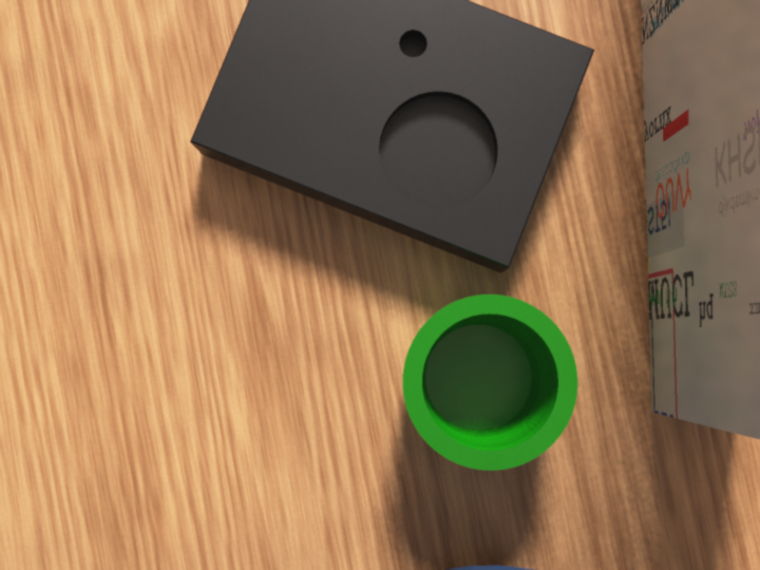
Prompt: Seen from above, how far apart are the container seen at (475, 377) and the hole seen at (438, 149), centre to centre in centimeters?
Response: 6.2

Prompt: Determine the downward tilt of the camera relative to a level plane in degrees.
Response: 87

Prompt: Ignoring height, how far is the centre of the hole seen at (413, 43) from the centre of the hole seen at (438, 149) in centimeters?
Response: 3.0

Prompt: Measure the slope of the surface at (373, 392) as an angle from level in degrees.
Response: 0

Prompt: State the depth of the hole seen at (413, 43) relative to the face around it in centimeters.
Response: 0.7

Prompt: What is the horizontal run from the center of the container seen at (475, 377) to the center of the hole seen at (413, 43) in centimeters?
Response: 9.2

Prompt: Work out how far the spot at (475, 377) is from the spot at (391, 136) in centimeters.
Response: 7.0

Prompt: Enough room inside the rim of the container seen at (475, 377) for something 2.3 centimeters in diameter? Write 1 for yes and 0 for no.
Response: 1

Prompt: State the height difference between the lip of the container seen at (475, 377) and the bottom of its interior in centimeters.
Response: 2.9

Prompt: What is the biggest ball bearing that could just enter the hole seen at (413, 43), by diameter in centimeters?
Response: 0.8

